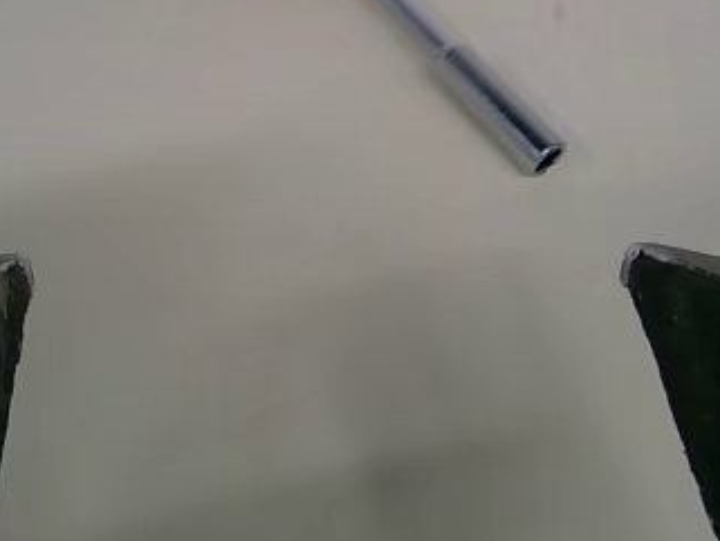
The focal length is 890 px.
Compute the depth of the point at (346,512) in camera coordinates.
The point at (346,512) sits about 12.5 cm away.
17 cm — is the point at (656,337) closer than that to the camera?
yes
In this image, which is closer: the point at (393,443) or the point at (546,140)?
the point at (393,443)
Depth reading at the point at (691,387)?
Close to 9.6 cm.
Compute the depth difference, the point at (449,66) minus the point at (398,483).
4.9 cm behind.
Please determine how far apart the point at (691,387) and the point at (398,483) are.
About 4.7 cm, straight-line.
